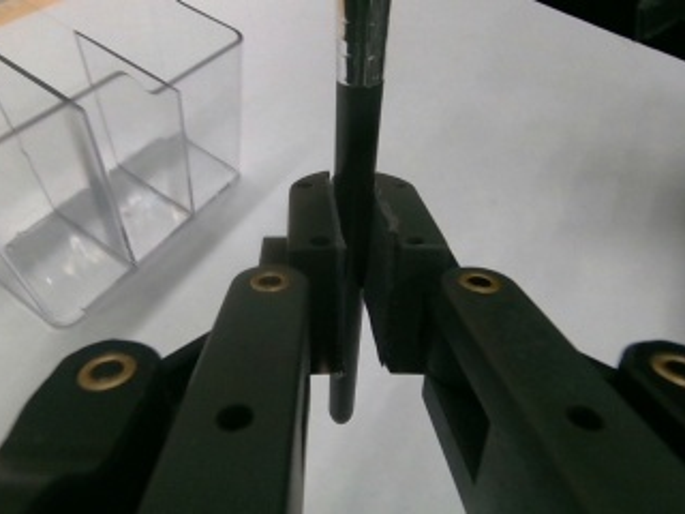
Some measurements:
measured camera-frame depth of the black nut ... black nut not found
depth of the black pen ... 3.8 inches
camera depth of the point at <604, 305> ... 10.3 inches
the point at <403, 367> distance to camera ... 3.7 inches
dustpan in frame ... no
